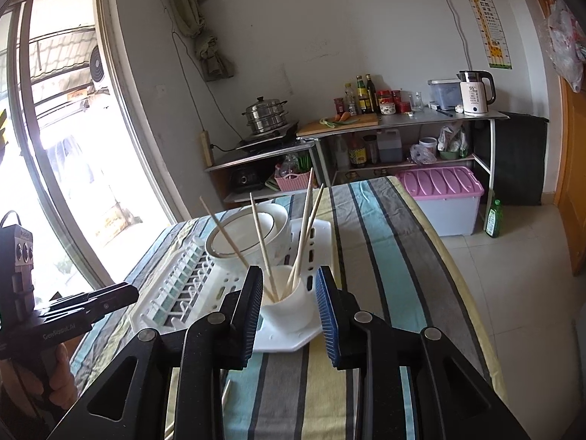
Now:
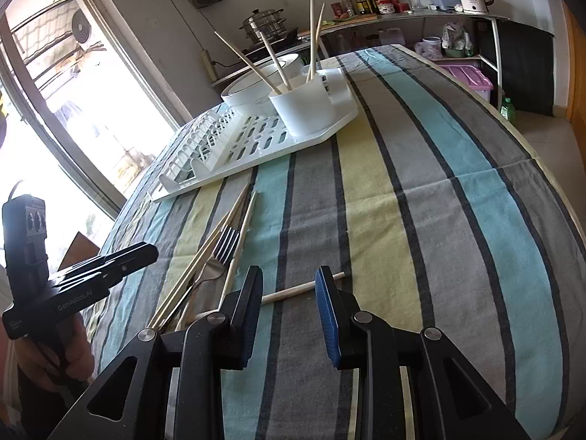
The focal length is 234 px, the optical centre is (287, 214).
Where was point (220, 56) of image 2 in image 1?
[219, 139]
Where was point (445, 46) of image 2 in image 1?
[440, 148]
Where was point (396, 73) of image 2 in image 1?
[387, 239]
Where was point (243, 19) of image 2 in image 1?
[246, 105]
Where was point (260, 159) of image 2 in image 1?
hidden
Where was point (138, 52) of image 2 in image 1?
[141, 120]
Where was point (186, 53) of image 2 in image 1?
[186, 131]
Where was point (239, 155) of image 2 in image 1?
hidden
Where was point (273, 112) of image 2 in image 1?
hidden
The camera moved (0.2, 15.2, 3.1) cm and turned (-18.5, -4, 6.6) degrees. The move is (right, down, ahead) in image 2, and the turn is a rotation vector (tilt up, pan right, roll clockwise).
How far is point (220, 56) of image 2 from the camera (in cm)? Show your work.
In image 1: (219, 139)
Lens distortion: too large to triangulate
Estimated depth ≈ 130.9 cm
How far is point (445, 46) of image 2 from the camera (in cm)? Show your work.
In image 1: (440, 148)
Lens distortion: too large to triangulate
Estimated depth ≈ 88.6 cm
